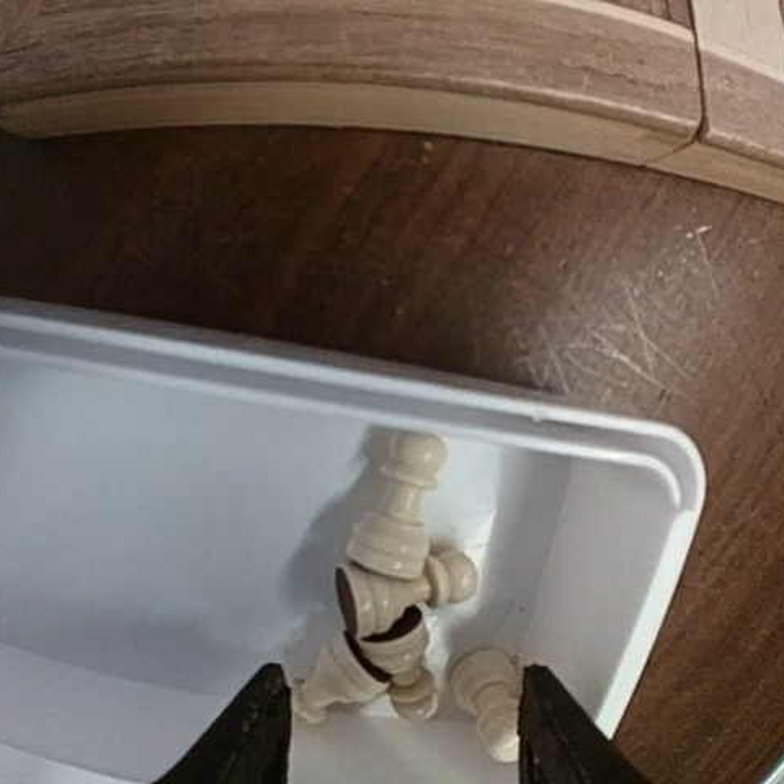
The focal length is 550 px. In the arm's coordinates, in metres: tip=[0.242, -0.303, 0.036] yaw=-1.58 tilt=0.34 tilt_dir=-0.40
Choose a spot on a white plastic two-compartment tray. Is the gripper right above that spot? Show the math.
White plastic two-compartment tray: pixel (110, 492)
Spot straight below the gripper: (400, 664)
Offset right in the picture ~ -0.059 m
Offset up in the picture ~ 0.034 m
Picture right, in the arm's axes = (cos(yaw), sin(yaw)) = (cos(-1.58), sin(-1.58)) = (-0.009, -1.000)
Picture up, in the arm's axes = (-sin(yaw), cos(yaw)) = (1.000, -0.009)
Move = offset right * picture right + offset up * picture up = -0.059 * (-0.009, -1.000) + 0.034 * (1.000, -0.009) = (0.035, 0.059) m
New position = tip + move = (0.242, -0.303) + (0.035, 0.059) = (0.277, -0.244) m
Length of the move = sqrt(0.035**2 + 0.059**2) = 0.069 m
Lined up (within 0.02 m)? 0.069 >= 0.02, so no
